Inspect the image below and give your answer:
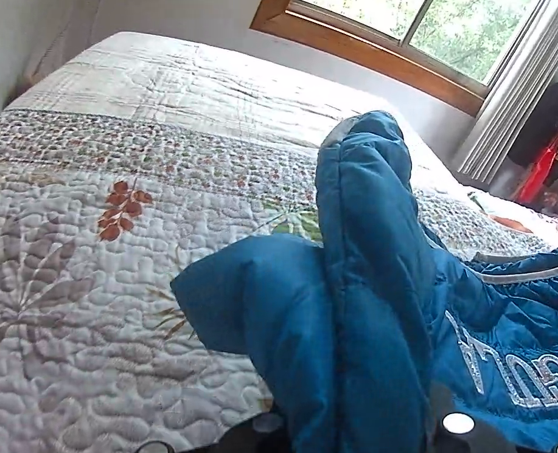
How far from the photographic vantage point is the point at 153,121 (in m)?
0.581

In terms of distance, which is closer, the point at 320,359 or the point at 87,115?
the point at 320,359

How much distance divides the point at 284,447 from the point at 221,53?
3.801ft

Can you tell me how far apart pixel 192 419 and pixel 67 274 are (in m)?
0.176

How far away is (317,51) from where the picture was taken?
70.50 inches

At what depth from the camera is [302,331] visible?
0.291 feet

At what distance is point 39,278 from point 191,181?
23.6 centimetres

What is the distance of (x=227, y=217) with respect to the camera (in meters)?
0.444

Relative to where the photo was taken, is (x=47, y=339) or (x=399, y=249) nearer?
(x=399, y=249)

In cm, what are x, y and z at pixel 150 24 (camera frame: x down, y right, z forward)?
(-97.5, -67.0, 155.6)

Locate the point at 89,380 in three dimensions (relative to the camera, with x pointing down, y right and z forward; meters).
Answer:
(0.108, -0.149, 0.238)

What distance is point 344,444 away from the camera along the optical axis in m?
0.075

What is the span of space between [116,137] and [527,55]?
219.4 cm

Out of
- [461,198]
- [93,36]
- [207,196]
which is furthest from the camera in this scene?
[93,36]

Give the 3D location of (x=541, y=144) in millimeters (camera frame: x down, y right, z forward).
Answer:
(-598, 1688, 1985)

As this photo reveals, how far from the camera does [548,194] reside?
2.240 metres

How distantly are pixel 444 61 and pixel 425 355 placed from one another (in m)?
2.337

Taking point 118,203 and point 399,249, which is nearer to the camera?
point 399,249

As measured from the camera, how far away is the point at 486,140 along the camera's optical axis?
2.001m

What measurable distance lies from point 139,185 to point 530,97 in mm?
2292

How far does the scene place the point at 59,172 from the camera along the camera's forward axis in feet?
1.348

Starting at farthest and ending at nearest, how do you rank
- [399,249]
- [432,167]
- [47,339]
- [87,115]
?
[432,167] → [87,115] → [47,339] → [399,249]

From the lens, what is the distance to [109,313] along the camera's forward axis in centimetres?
29.0
